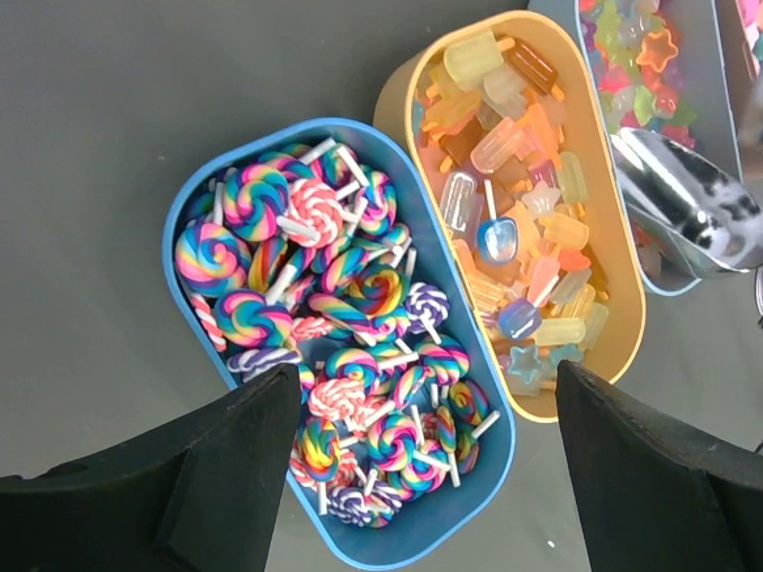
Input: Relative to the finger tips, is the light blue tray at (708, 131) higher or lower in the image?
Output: higher
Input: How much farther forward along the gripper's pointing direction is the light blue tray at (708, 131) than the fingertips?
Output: 212 mm
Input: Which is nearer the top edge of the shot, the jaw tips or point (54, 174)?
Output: point (54, 174)
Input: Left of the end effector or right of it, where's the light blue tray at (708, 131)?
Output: right
